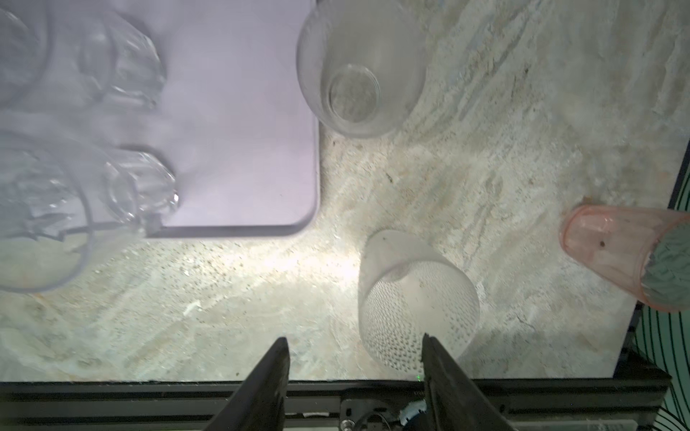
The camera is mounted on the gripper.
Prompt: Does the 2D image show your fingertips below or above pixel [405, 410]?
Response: Above.

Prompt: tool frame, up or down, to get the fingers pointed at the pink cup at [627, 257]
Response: down

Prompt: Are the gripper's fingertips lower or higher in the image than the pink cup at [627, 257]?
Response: Lower.

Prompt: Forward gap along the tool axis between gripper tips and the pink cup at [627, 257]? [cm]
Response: 8.6

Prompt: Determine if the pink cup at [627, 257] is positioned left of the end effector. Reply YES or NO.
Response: NO.

